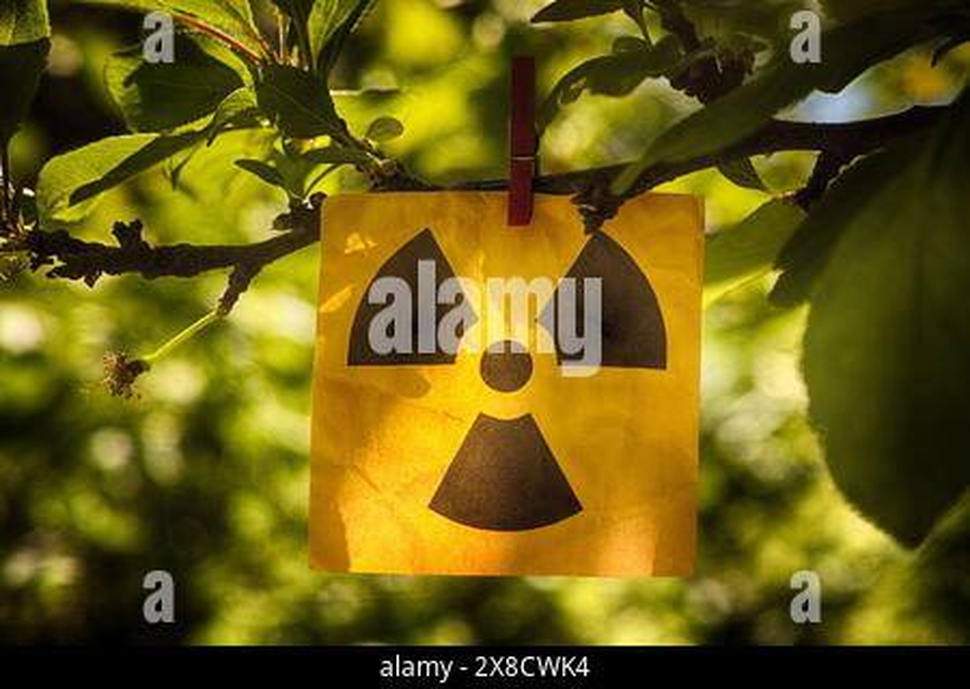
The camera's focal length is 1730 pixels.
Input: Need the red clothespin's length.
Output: 0.034 m
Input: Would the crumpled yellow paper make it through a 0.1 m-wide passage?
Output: yes
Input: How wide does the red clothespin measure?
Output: 0.005 m
